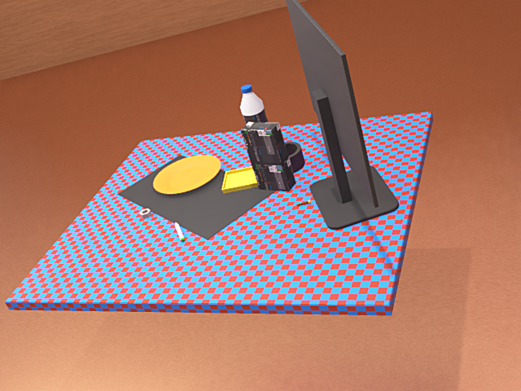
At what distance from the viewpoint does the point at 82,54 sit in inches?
215.88

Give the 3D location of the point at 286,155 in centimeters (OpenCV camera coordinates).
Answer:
(6.6, -9.8, 170.4)

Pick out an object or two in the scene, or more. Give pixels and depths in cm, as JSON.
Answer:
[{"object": "monitor", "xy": [338, 130], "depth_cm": 148.5}, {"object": "plate", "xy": [186, 174], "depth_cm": 194.5}]

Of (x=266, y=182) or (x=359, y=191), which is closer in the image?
(x=359, y=191)

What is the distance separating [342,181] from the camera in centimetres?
156.9

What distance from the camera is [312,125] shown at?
2.003 metres

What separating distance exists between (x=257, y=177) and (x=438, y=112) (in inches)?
65.83

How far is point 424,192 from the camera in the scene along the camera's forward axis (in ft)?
8.729

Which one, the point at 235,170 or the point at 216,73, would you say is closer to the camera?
the point at 235,170

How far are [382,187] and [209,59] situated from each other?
3.233 metres

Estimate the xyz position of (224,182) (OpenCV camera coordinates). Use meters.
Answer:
(-0.096, -0.034, 1.829)

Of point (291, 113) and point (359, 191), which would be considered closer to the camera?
point (359, 191)

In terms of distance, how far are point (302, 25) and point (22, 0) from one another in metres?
4.367

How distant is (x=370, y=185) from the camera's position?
4.304 feet

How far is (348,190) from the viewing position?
158.4cm

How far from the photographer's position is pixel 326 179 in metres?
1.709

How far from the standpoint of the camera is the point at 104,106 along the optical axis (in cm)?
444.5

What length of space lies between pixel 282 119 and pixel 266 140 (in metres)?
1.919
